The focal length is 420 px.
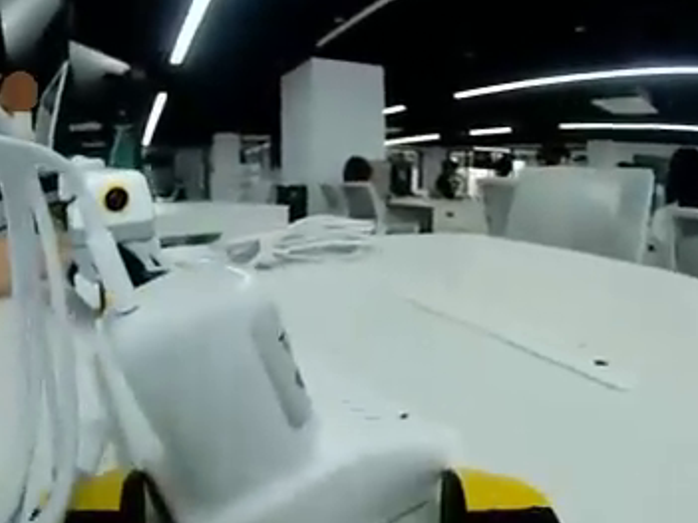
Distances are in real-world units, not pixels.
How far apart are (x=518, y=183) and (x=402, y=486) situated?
120.3 cm

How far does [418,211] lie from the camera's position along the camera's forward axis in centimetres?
335.4

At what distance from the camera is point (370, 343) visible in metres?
0.28

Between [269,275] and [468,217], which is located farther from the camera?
[468,217]

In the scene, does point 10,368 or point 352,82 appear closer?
point 10,368

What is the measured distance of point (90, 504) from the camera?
0.07 meters

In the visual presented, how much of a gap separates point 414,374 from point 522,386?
0.06 metres

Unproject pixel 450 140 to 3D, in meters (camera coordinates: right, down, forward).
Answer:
(1.509, -1.781, 5.914)

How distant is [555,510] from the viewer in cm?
11.8

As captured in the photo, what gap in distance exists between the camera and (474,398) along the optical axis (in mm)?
205

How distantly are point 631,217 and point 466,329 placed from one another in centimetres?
78.3

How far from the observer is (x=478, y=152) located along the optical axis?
573.0 centimetres

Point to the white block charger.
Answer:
[217,386]

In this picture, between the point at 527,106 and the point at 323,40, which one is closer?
the point at 323,40

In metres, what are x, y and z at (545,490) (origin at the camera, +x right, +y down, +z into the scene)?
(0.077, 0.082, 0.129)

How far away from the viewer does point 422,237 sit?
0.94 metres

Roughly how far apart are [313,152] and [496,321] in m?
4.68

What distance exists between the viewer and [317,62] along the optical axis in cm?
468.7
